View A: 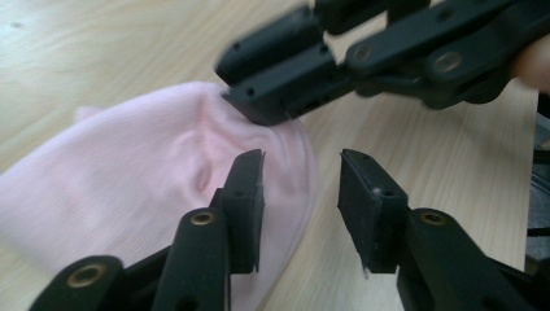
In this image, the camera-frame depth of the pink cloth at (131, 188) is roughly 93 millimeters.
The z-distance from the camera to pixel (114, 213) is 90 millimeters.
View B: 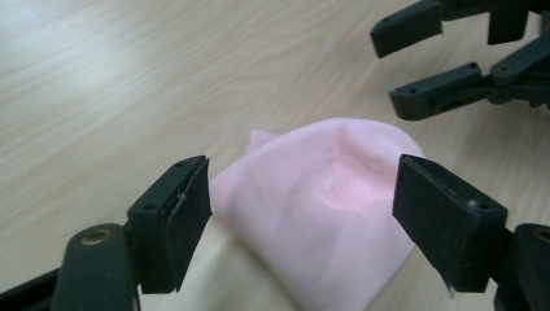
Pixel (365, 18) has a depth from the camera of 254 millimeters.
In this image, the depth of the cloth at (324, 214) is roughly 132 millimeters.
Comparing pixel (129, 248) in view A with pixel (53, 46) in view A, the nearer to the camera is pixel (129, 248) in view A.
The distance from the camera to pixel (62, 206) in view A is 97 millimeters.
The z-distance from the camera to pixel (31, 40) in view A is 137 millimeters.
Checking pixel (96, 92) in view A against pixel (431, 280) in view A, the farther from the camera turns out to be pixel (96, 92) in view A.
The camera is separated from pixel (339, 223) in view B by 129 millimeters.
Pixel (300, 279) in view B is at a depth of 115 millimeters.
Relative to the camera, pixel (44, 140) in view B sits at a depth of 163 millimeters.
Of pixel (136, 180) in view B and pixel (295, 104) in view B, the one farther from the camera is pixel (295, 104) in view B.
